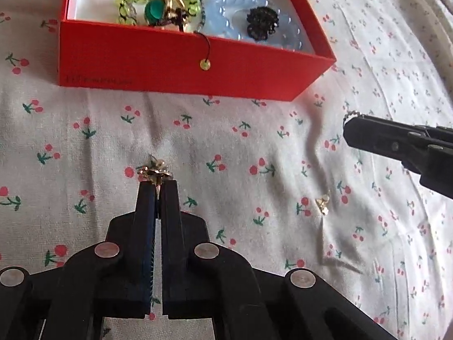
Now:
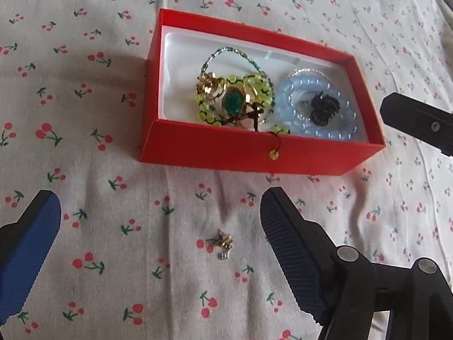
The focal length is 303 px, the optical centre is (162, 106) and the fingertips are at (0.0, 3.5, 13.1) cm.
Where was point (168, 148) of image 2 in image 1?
[82, 57]
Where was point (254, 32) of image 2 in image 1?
out of view
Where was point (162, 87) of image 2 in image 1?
out of view
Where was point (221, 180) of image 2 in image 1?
[151, 102]
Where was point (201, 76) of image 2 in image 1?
out of view
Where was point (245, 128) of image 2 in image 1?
[166, 30]
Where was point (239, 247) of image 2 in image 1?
[175, 176]
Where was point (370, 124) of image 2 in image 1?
[317, 39]
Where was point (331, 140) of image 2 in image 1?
[270, 47]
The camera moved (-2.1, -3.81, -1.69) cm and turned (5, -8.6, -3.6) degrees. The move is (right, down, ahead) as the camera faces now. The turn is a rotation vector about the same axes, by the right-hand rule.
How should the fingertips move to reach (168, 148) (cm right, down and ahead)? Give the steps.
Same point in image 1: (82, 57)
Lens distortion: small
With the camera's turn undone = (82, 57) rotated by (-5, 8.6, 3.6) degrees = (132, 81)
Shift in y = 81 - 148 = -67 px
Pixels from centre = 81 - 106 = -25 px
Depth = (focal length * move down - pixels from centre * move ahead) / shift = (303 * (-3.81) - (-25) * (-1.69)) / (-67) = (-1154.43 - 42.25) / (-67) = -1196.68 / (-67) = 17.9 cm
Right of the camera = (x - centre x) * depth / focal length = (168 - 162) * 17.9 / 303 = 0.4 cm
Down from the camera = (y - centre y) * depth / focal length = (148 - 106) * 17.9 / 303 = 2.5 cm
Offset = (right, down, depth) - fingertips = (0.4, 2.5, 17.9) - (0.0, 3.5, 13.1) = (0.4, -1.0, 4.8) cm
Is that point where the fingertips would close? no
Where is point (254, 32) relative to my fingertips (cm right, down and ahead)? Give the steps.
Same point in image 1: out of view, so can't triangulate
Depth: about 21.9 cm
Right of the camera: about 7.0 cm
Down from the camera: about -5.6 cm
Offset = (right, down, depth) - fingertips = (7.0, -5.6, 21.9) - (0.0, 3.5, 13.1) = (7.0, -9.1, 8.8) cm
Is that point where the fingertips would close? no
